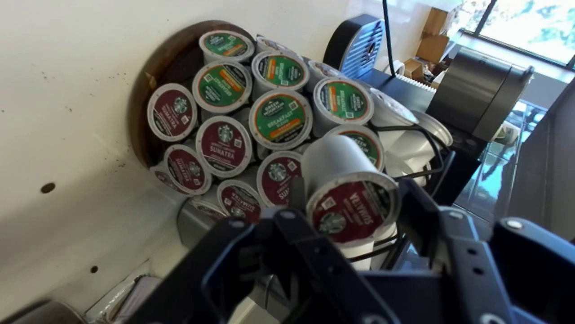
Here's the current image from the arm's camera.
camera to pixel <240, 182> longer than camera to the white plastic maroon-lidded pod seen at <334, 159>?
yep
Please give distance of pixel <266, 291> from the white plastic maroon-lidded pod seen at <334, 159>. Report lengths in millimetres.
About 329 millimetres apart.
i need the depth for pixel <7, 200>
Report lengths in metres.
That's 0.257 metres.
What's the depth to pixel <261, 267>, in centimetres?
It's roughly 11.8 centimetres from the lens.
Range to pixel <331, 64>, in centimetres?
Estimated at 60.7 centimetres.
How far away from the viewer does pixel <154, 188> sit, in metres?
About 0.395 metres.
